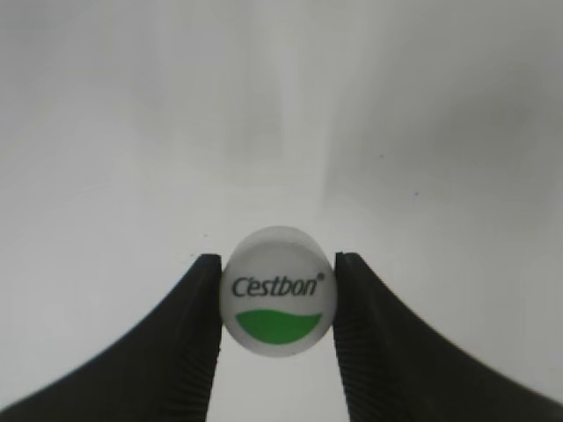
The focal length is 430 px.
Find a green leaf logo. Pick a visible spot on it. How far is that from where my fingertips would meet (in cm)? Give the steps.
Where the fingertips would meet: pixel (279, 285), depth: about 12.1 cm
Green leaf logo: pixel (274, 327), depth: about 10.6 cm
Forward = object depth - fingertip depth = 10.6 - 12.1 = -1.5 cm
Right of the fingertips: about -0.1 cm
Down from the fingertips: about 0.7 cm
Total distance = sqrt(forward^2 + right^2 + down^2) = sqrt((-1.5)^2 + (-0.1)^2 + 0.7^2) = 1.7 cm
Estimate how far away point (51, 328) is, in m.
0.210
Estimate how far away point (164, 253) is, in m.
0.191
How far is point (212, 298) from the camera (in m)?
0.102
